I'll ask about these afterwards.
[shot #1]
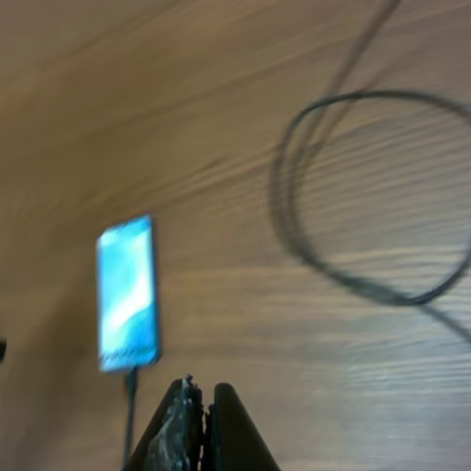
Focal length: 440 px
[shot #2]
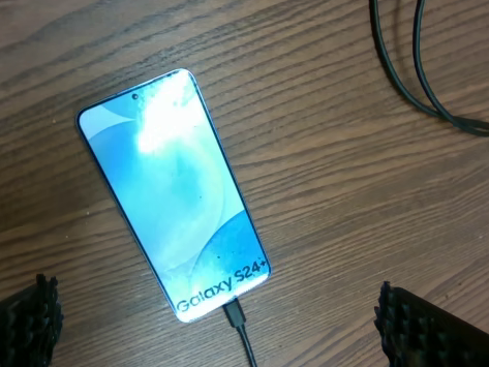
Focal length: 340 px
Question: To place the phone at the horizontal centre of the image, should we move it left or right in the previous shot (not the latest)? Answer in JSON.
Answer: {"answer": "right"}

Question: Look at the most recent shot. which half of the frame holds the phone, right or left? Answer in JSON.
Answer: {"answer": "left"}

